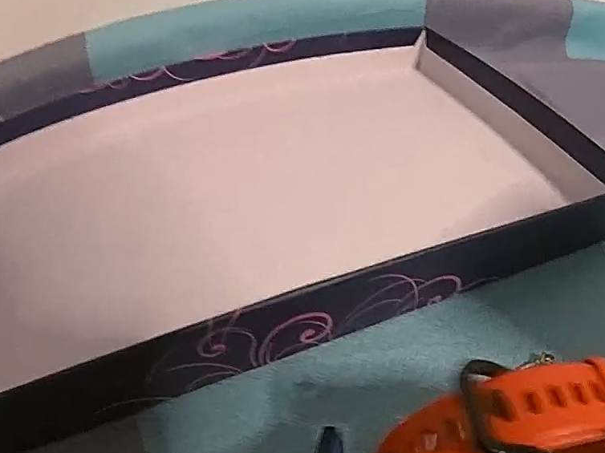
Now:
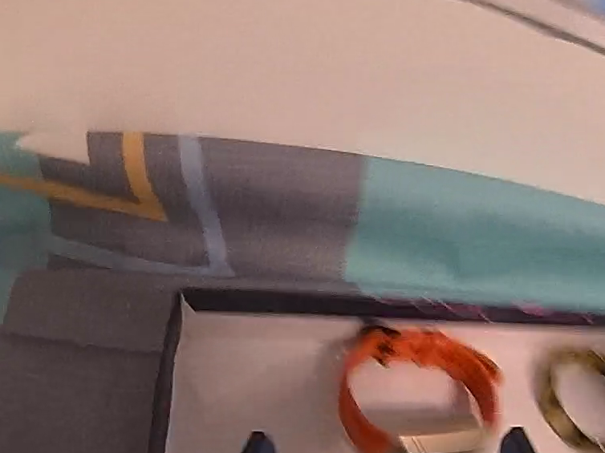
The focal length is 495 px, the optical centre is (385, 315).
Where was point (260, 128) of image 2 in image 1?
[14, 47]
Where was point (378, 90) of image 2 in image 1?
out of view
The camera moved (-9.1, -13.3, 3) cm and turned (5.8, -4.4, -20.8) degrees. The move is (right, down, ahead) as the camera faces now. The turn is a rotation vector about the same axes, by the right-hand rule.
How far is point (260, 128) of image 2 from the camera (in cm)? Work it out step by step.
Same point in image 1: (14, 47)
Lens distortion: too large to triangulate
Depth by eye ≈ 22.5 cm
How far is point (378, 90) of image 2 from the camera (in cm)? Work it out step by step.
Same point in image 1: out of view, so can't triangulate
Depth by eye ≈ 22.0 cm
